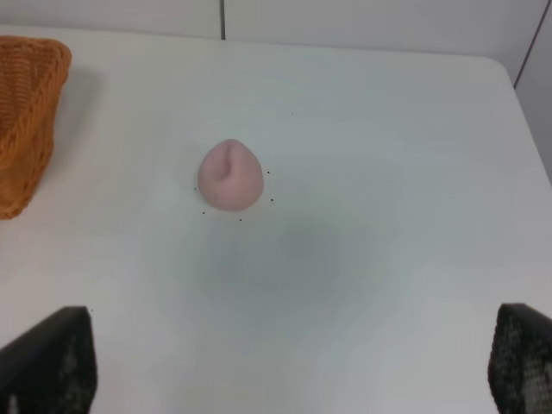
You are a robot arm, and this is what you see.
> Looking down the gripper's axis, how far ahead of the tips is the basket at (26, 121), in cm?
Approx. 34.4 centimeters
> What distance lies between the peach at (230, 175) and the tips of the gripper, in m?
Approx. 0.368 meters
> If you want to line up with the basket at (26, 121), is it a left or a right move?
Left
